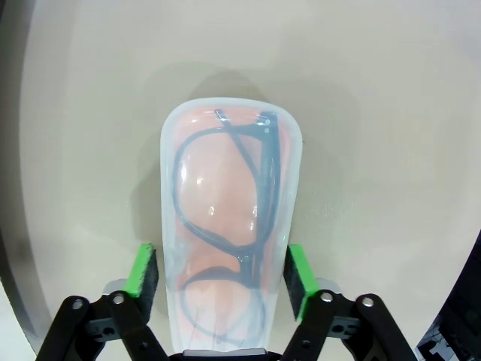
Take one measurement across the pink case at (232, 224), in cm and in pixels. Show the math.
Real size ≈ 6.3 cm
Opposite edges: (162, 224), (290, 224)
Apparent size = 290 - 162 = 128 px
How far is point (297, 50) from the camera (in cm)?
12.2
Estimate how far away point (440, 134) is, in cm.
14.1
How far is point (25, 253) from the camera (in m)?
0.150
